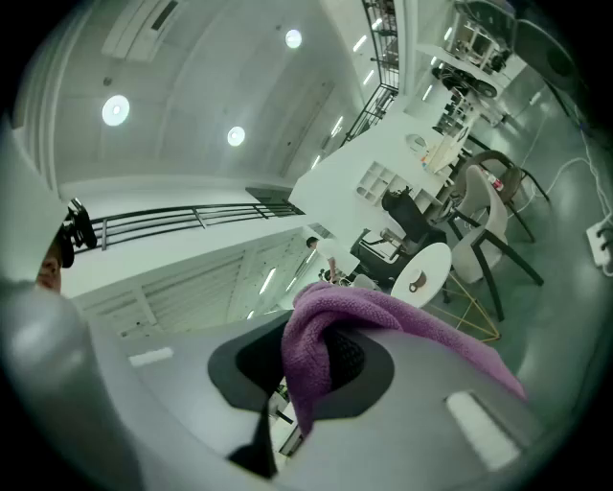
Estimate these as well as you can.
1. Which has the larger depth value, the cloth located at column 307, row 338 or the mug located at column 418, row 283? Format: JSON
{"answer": "mug"}
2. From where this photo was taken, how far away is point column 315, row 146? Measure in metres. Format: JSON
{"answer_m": 5.79}
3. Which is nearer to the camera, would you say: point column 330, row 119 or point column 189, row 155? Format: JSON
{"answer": "point column 189, row 155"}
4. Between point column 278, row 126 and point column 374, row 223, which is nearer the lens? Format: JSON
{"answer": "point column 374, row 223"}
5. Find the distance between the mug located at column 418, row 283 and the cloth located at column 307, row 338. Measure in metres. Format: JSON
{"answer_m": 0.83}
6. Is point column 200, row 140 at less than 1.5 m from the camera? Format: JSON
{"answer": false}
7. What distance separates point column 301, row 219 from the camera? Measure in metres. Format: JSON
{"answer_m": 4.21}
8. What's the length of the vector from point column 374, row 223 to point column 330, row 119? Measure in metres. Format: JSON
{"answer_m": 5.08}
